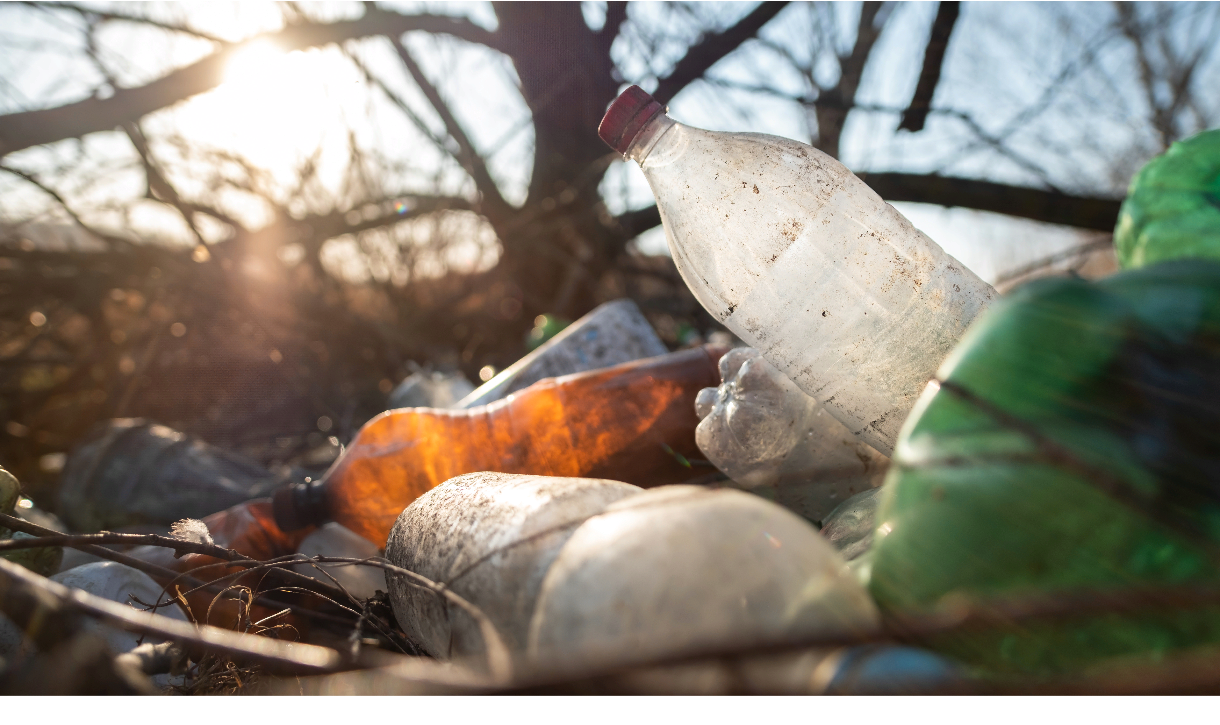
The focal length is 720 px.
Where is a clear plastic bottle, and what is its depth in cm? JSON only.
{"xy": [804, 263], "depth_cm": 36.4}
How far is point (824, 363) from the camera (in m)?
0.35
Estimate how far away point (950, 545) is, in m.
0.20
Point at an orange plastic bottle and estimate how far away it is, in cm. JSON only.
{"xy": [516, 441], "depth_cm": 45.2}
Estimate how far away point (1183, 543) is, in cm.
18.6
